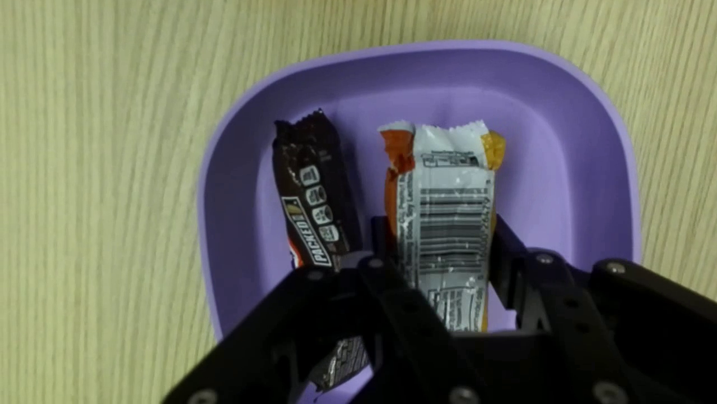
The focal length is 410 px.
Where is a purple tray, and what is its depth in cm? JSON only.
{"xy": [449, 83], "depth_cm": 18.6}
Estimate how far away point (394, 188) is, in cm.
14.9
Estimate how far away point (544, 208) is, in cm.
19.7
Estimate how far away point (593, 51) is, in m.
0.187
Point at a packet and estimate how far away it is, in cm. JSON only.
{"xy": [439, 201], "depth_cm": 14.4}
